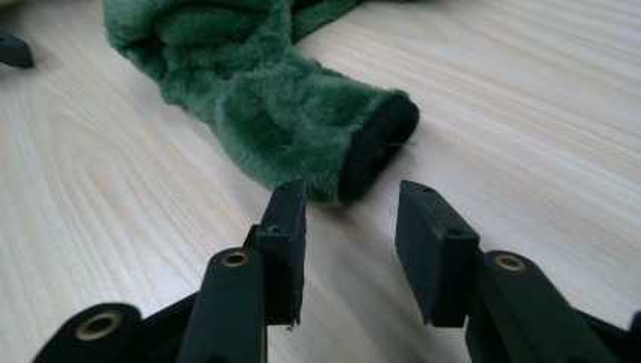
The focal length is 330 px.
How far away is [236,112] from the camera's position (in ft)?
0.452

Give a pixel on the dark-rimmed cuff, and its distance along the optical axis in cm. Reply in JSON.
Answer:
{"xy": [378, 148], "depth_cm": 10.9}

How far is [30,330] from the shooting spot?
12.7 centimetres

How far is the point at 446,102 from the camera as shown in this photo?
0.483ft

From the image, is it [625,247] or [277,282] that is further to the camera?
[625,247]

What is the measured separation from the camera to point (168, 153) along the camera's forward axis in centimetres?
16.1

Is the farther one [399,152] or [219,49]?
[219,49]

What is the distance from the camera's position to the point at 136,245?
0.138 meters

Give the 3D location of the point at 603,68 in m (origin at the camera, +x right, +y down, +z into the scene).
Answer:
(0.123, -0.049, 0.142)

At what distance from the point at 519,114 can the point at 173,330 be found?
5.77 inches

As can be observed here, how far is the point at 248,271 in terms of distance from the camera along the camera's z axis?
0.063m

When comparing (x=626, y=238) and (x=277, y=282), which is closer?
(x=277, y=282)

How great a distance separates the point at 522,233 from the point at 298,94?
0.100 metres

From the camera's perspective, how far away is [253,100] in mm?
143

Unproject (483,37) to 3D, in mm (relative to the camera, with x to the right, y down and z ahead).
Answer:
(81, -72, 163)

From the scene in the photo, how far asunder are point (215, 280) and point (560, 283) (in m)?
0.107

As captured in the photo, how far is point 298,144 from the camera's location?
0.116 metres

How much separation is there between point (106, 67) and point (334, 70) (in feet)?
0.486
